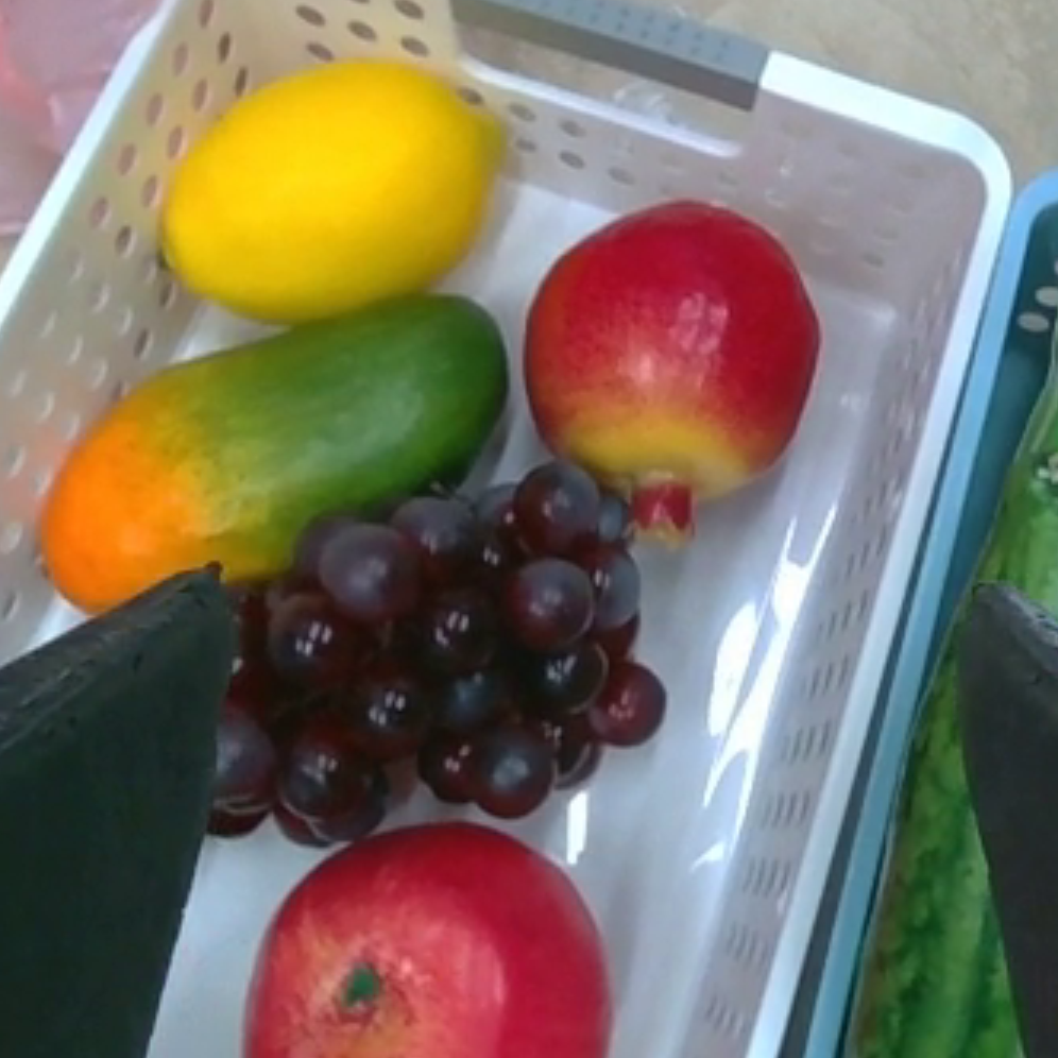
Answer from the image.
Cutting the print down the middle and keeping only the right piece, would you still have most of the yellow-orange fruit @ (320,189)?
no
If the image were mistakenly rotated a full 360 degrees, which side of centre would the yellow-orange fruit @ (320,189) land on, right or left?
left
